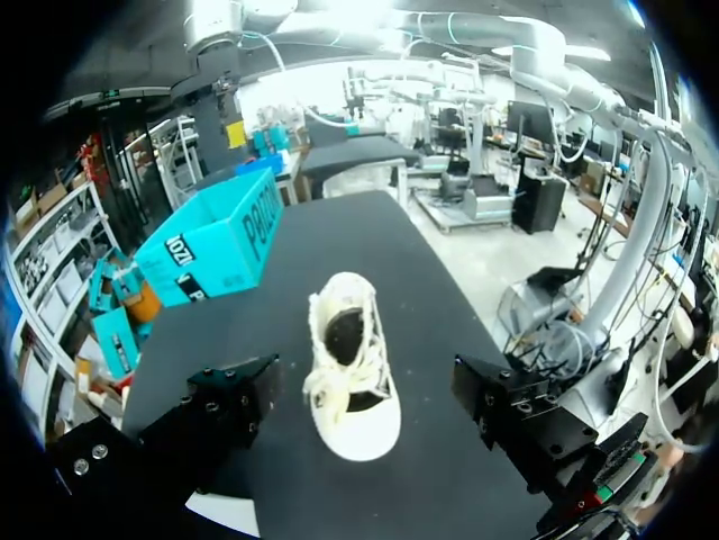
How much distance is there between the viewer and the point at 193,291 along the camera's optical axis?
1.351ft

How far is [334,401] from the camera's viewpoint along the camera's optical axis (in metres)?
0.205

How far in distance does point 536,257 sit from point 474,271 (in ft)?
2.238

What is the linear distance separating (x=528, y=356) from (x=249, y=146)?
2695 millimetres

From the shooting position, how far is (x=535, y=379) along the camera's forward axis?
6.5 cm

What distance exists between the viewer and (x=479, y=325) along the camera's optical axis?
13.17 inches

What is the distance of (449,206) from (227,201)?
2.011 metres

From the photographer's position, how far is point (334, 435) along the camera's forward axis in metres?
0.195

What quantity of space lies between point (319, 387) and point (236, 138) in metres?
0.324

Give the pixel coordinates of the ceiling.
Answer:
(371, 17)

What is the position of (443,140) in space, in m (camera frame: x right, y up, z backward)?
(1.243, 2.186, -3.216)

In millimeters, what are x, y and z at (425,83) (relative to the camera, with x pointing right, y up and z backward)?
(401, 1295, -1171)

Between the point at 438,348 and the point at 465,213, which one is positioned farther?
the point at 465,213

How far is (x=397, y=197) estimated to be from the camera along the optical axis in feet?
4.931

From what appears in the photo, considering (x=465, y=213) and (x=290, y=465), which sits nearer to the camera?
(x=290, y=465)

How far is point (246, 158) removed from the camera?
1674 mm

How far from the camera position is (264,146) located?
6.268 ft

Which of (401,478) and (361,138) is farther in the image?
(361,138)
